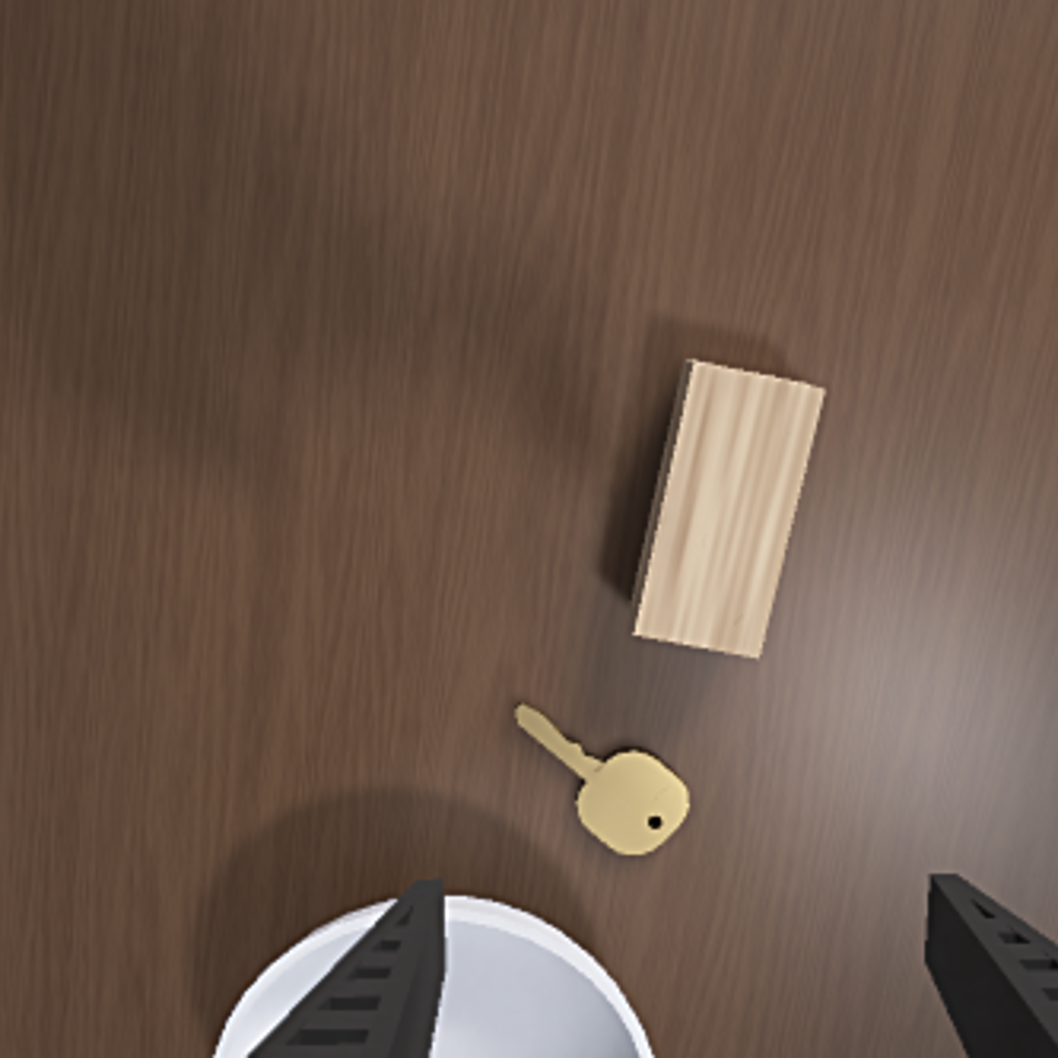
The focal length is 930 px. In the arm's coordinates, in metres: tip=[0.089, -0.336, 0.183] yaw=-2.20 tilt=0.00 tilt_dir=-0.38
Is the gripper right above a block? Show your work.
Block: at (722, 506)
Going straight down, the gripper lands at: (644, 662)
Offset right in the image: about 0.017 m
Offset up in the image: about 0.047 m
Image right, in the arm's axes = (cos(yaw), sin(yaw)) = (cos(-2.20), sin(-2.20)) = (-0.589, -0.808)
Image up, in the arm's axes = (-sin(yaw), cos(yaw)) = (0.808, -0.589)
Move = offset right * image right + offset up * image up = 0.017 * (-0.589, -0.808) + 0.047 * (0.808, -0.589) = (0.028, -0.041) m
Target = tip + move = (0.089, -0.336) + (0.028, -0.041) = (0.117, -0.377) m
Length of the move = sqrt(0.028^2 + (-0.041)^2) = 0.050 m
Lined up (within 0.02 m)? 0.050 >= 0.02, so no
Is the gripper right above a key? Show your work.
Key: at (617, 789)
Going straight down, the gripper lands at: (644, 662)
Offset right in the image: about -0.007 m
Offset up in the image: about -0.034 m
Image right, in the arm's axes = (cos(yaw), sin(yaw)) = (cos(-2.20), sin(-2.20)) = (-0.589, -0.808)
Image up, in the arm's axes = (-sin(yaw), cos(yaw)) = (0.808, -0.589)
Move = offset right * image right + offset up * image up = -0.007 * (-0.589, -0.808) + (-0.034) * (0.808, -0.589) = (-0.023, 0.026) m
Target = tip + move = (0.089, -0.336) + (-0.023, 0.026) = (0.066, -0.310) m
Length of the move = sqrt((-0.023)^2 + 0.026^2) = 0.035 m
Lined up (within 0.02 m)? 0.035 >= 0.02, so no
